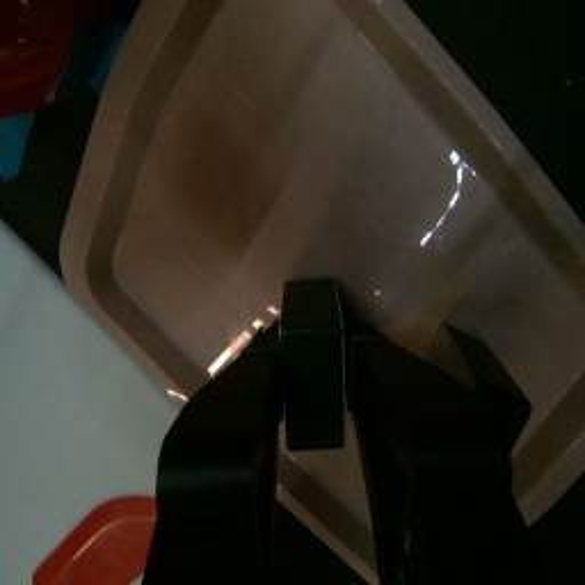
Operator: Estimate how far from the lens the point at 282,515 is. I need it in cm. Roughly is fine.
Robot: It's about 18 cm away.
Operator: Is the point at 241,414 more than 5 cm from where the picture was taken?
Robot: Yep
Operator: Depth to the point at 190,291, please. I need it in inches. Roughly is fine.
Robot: It's about 6 in away.
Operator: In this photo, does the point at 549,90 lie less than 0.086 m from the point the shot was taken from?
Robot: Nope
